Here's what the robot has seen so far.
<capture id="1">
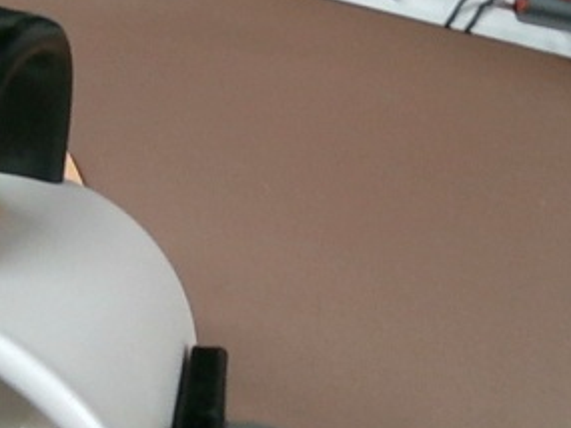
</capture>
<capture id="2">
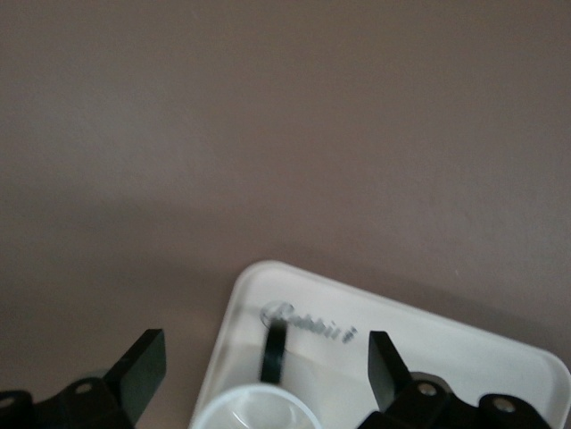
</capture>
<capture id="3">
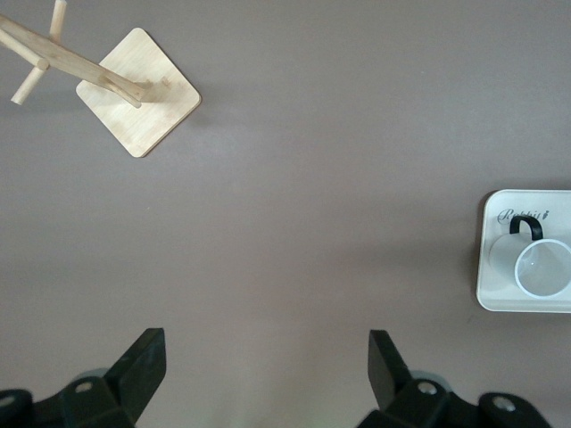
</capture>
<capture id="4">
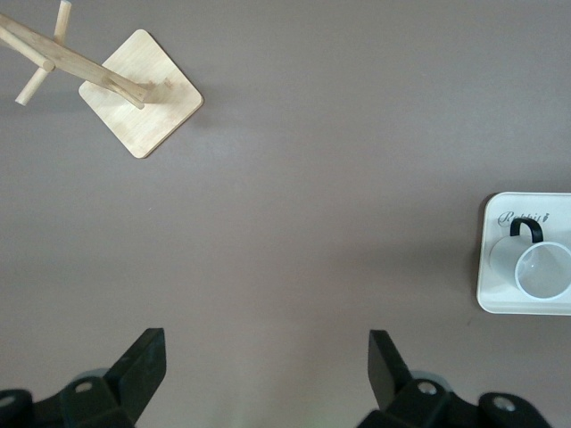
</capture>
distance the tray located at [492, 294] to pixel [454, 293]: 0.066 m.
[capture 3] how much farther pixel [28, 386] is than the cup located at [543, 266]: 0.109 m.
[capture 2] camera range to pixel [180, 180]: 0.323 m.
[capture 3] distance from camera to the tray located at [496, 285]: 0.619 m.
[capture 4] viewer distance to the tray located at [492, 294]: 0.622 m.
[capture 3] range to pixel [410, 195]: 0.611 m.
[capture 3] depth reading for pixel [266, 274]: 0.640 m.
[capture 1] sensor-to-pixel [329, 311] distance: 0.468 m.
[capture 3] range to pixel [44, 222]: 0.641 m.
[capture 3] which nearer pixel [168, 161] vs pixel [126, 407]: Pixel [126, 407].
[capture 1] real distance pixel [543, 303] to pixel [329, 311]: 0.133 m.
